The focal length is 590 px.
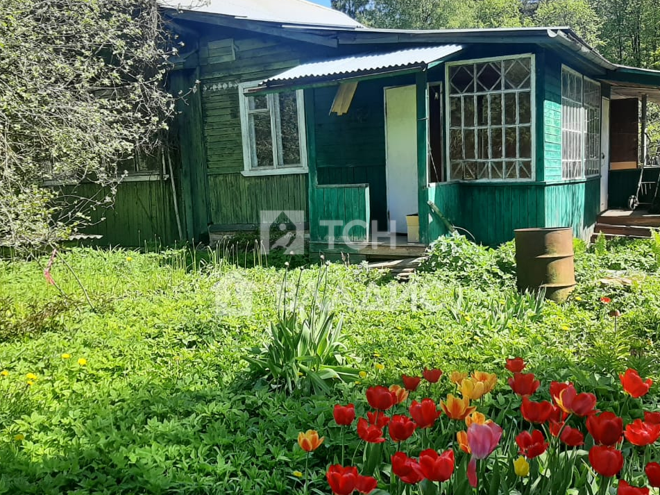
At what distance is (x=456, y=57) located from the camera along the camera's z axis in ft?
28.4

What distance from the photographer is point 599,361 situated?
409 cm

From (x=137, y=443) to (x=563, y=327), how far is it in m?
3.68

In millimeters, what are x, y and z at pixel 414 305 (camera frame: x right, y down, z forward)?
(828, 571, 5768)

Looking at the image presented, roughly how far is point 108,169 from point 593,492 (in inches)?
437

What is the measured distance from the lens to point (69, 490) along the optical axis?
264 centimetres

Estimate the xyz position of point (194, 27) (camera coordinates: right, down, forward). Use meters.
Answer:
(-2.40, -3.90, 10.46)

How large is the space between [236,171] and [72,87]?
2932 mm

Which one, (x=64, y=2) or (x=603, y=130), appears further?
(x=603, y=130)

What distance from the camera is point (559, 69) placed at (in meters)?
9.02

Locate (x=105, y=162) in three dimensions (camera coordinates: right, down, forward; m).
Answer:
(-3.37, -1.28, 8.79)

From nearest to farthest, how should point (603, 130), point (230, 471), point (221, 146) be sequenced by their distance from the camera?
point (230, 471) → point (221, 146) → point (603, 130)

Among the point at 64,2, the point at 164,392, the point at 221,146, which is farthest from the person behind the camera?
the point at 221,146

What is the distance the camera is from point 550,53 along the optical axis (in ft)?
28.3

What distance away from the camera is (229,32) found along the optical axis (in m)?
10.2

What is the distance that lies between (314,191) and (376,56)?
6.96 ft

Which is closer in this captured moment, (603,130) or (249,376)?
(249,376)

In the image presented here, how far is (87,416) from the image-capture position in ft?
11.2

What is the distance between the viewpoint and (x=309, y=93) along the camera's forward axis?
8.29 m

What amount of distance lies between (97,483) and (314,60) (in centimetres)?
797

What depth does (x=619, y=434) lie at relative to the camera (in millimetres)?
1812

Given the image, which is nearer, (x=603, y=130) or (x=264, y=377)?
(x=264, y=377)

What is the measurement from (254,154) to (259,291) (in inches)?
170
